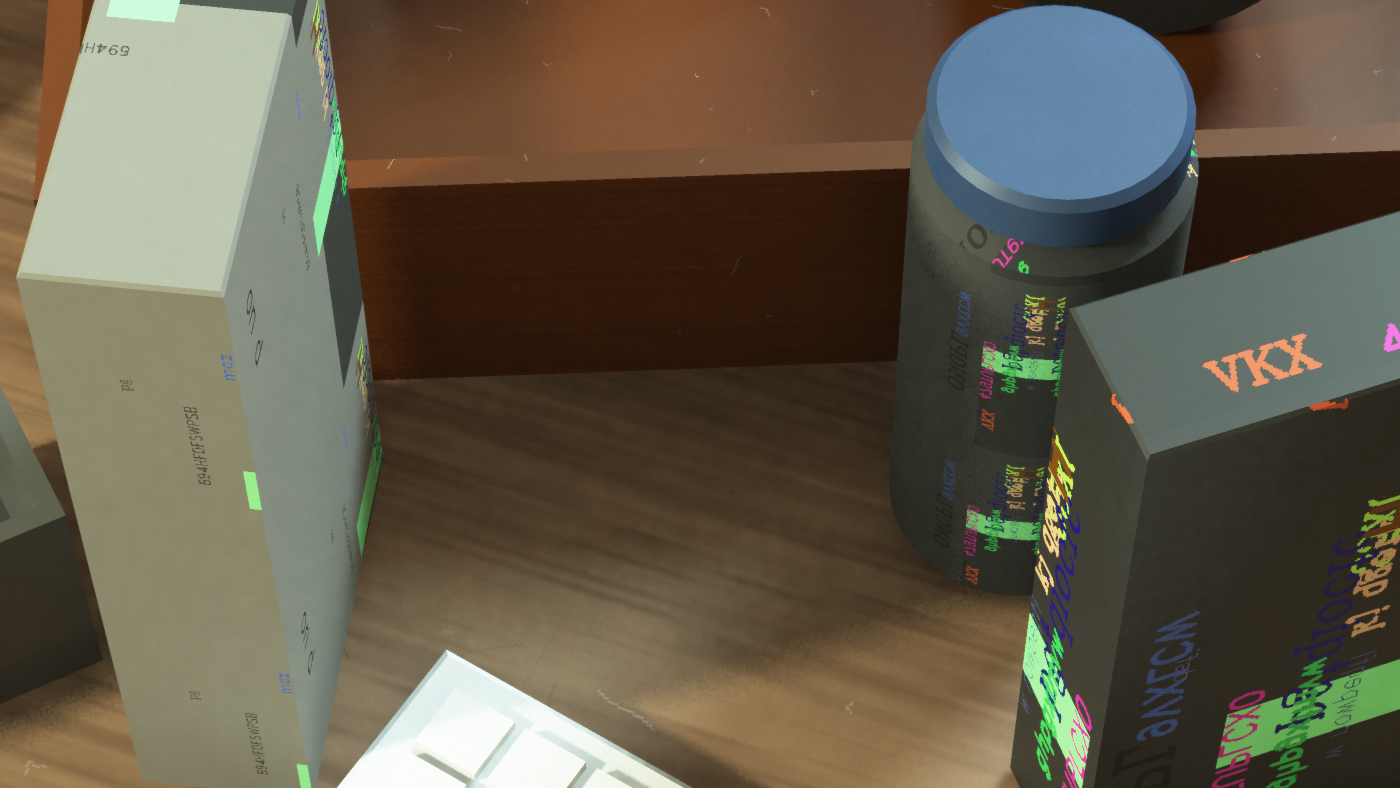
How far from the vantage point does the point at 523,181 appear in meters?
0.856

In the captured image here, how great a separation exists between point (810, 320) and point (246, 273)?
22.1 cm

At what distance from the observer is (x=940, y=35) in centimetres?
97.5

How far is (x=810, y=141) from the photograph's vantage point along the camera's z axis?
3.134 feet

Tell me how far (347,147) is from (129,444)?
0.748ft

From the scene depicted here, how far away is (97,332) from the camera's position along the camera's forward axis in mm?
709

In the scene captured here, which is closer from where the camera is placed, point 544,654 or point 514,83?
point 544,654

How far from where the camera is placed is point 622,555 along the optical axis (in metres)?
0.887

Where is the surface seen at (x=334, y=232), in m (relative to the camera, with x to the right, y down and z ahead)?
(-0.078, -0.034, 0.806)

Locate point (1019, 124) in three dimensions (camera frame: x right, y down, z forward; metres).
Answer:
(0.065, -0.055, 0.771)

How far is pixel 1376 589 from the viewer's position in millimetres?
764

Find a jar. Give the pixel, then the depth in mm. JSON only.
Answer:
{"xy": [1014, 245], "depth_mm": 774}

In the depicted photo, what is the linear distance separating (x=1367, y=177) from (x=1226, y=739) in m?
0.149

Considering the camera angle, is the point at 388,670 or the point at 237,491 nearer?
the point at 237,491

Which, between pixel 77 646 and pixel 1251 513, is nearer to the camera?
pixel 1251 513

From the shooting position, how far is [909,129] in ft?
3.141

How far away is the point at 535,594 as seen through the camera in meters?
0.881

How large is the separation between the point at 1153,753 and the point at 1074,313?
0.397 feet
